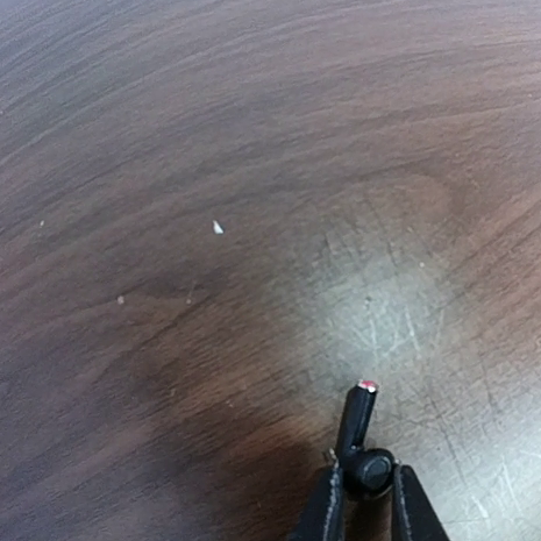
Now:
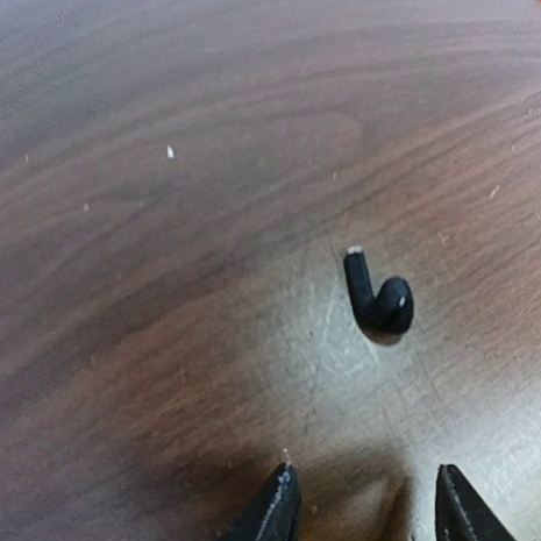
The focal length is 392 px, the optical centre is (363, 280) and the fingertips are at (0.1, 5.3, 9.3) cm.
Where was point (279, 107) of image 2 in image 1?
[349, 165]
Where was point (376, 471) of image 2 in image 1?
out of view
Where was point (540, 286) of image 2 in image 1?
out of view
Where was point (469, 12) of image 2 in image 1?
out of view
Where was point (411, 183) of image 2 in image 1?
[506, 271]
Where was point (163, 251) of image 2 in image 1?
[223, 366]
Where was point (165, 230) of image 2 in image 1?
[223, 339]
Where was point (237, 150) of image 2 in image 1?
[302, 228]
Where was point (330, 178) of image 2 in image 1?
[418, 268]
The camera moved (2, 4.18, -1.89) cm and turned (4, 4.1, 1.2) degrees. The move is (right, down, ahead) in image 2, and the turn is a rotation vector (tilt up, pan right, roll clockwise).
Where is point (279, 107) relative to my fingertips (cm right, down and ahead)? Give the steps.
Match in image 1: (349, 165)
Lens distortion: too large to triangulate
Estimated depth ≈ 14.9 cm
Right of the camera ≈ -3.5 cm
Down from the camera ≈ -7.2 cm
From the fingertips = (right, down, depth) - fingertips = (-3.5, -7.2, 14.9) - (0.1, 5.3, 9.3) = (-3.6, -12.5, 5.6) cm
Between the fingers? no
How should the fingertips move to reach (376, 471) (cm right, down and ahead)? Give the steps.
Match in image 1: out of view, so can't triangulate
Estimated depth ≈ 10.5 cm
Right of the camera ≈ 0.4 cm
Down from the camera ≈ 5.6 cm
From the fingertips = (right, down, depth) - fingertips = (0.4, 5.6, 10.5) - (0.1, 5.3, 9.3) = (0.3, 0.3, 1.2) cm
Between the fingers? maybe
